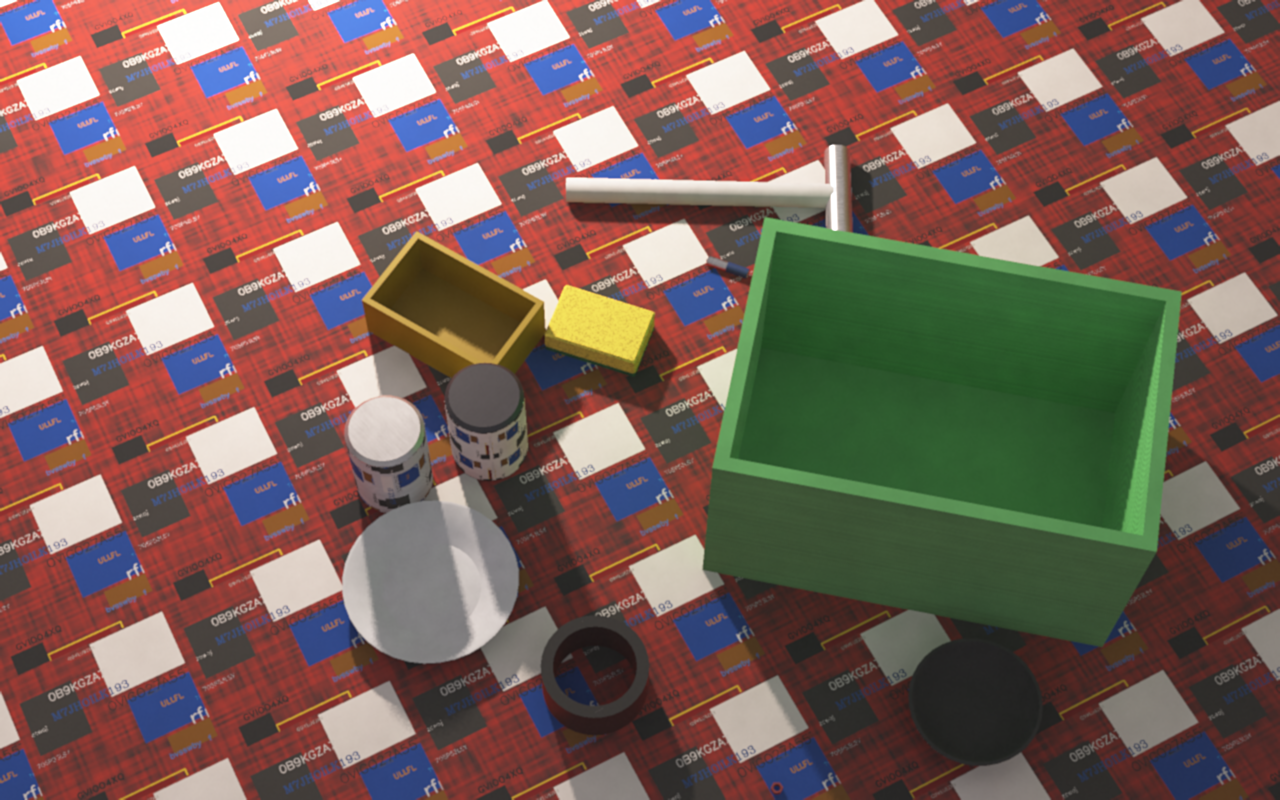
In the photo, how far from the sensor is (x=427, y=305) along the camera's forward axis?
2.12m

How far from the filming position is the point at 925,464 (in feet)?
6.70

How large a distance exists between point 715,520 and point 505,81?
0.62m

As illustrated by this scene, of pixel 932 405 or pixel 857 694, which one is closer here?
pixel 857 694

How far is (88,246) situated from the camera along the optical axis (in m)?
2.15

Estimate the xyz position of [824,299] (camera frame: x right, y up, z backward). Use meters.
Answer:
(0.175, 0.095, -1.994)

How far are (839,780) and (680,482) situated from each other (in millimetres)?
329

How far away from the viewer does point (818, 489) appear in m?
1.79

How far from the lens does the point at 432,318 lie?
211.1cm

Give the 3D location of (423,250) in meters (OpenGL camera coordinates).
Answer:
(-0.217, 0.150, -2.103)

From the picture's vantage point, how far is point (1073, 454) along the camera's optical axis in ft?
6.72

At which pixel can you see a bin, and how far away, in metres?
[452,310], 2.115 metres

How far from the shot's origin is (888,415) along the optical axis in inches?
81.34

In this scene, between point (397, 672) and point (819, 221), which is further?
point (819, 221)

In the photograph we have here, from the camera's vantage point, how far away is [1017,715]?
191.5cm

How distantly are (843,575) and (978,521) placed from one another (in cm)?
19.2

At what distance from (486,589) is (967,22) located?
0.84 meters

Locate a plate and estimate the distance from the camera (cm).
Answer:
(430, 581), 197.6 cm

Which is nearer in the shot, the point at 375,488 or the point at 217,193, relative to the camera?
the point at 375,488
